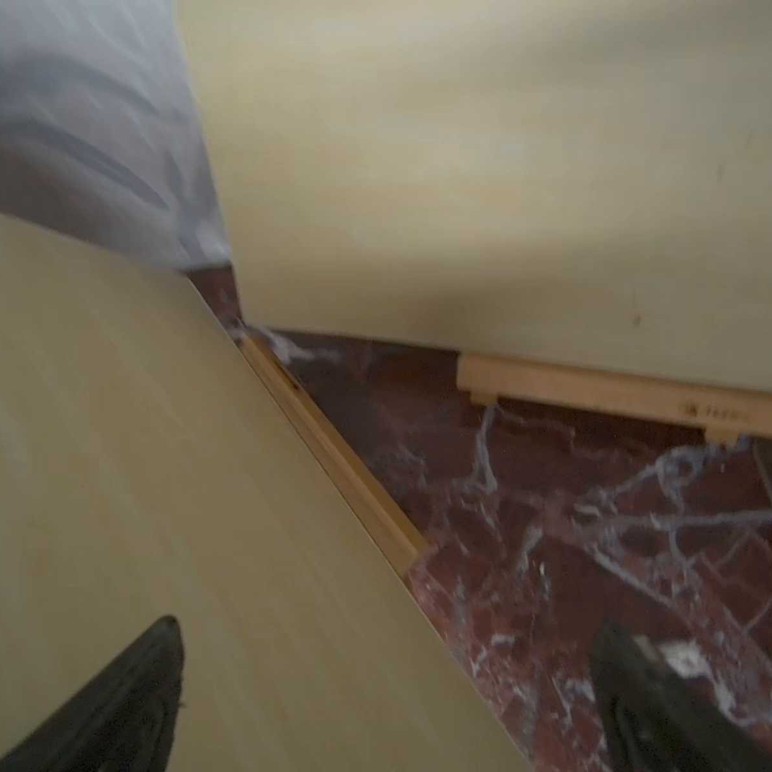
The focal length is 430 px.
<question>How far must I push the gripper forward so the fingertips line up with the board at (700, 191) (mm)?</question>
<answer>165 mm</answer>
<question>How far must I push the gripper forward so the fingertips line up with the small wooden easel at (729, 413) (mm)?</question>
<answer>160 mm</answer>
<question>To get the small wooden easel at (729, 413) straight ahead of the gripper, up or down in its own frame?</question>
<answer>down</answer>
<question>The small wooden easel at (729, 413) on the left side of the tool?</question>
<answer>no</answer>
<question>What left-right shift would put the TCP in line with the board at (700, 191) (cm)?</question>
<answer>right by 15.1 cm</answer>
